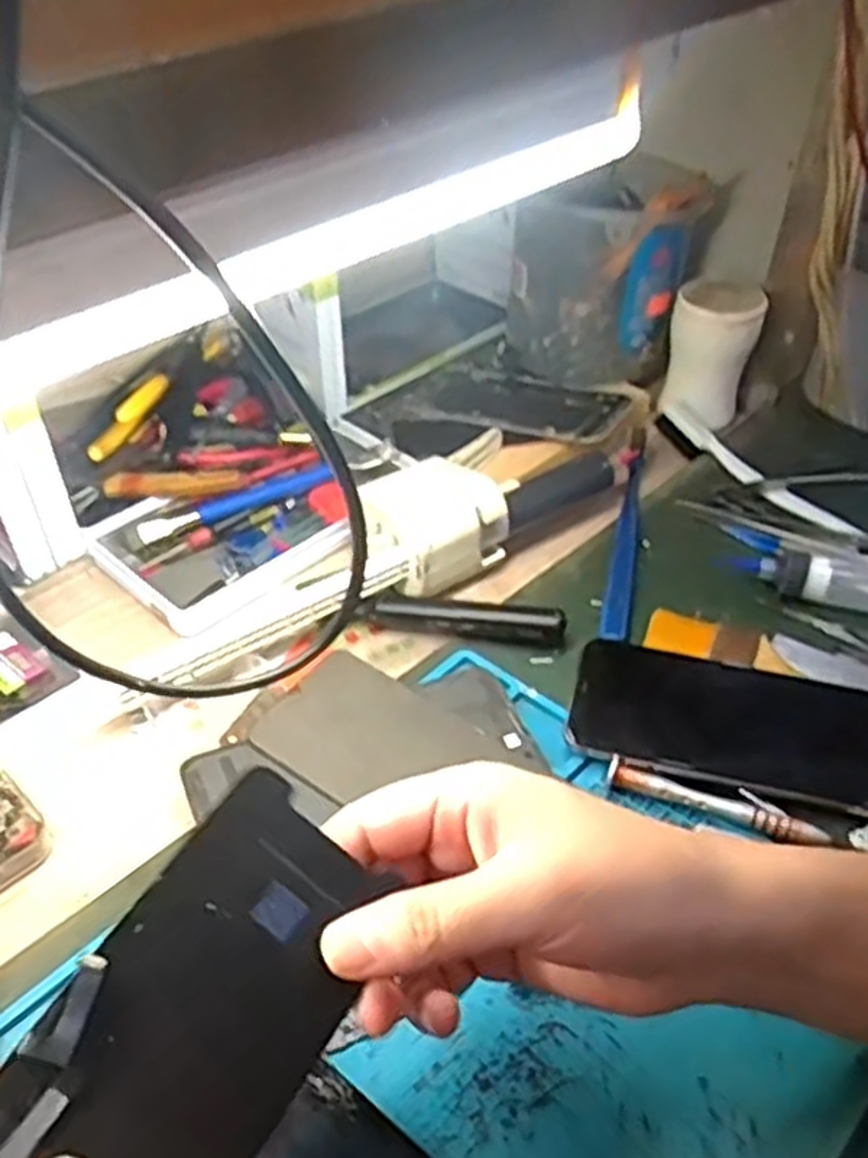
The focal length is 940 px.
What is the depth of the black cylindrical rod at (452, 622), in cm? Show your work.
Endpoints: (364, 607), (565, 631)
Physical size ≈ 10.5 cm
Size in pixels = √((565 - 364)² + (631 - 607)²) = 202 px
Distance from the camera = focal length · physical size / size in pixels = 940 · 10.5 / 202 = 48.9 cm
